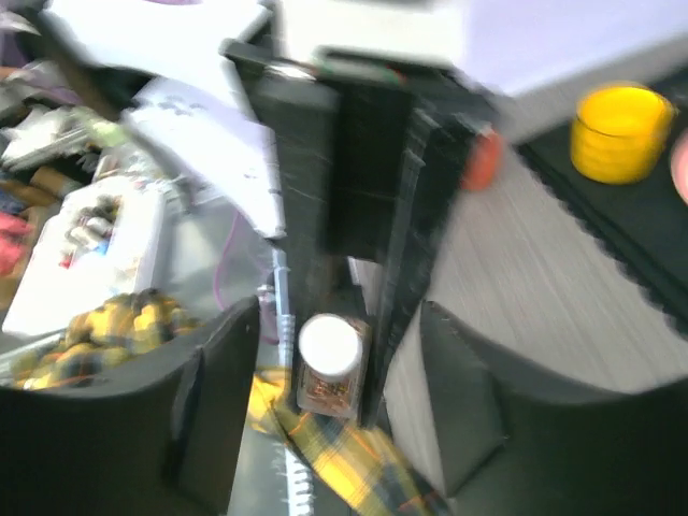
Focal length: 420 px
- camera-nearest of the bottle located at (329, 346) and point (158, 195): the bottle located at (329, 346)
- point (231, 49) distance from viewpoint: 247 mm
- distance camera to point (386, 166): 158 mm
- point (409, 209)–point (158, 195) distance: 782 mm
- further back: point (384, 137) or point (214, 307): point (214, 307)
- lens-to-point (409, 209) distance: 143 mm
- the bottle located at (329, 346) to point (53, 232) dist: 883 mm
- depth reading for point (53, 232): 798 mm
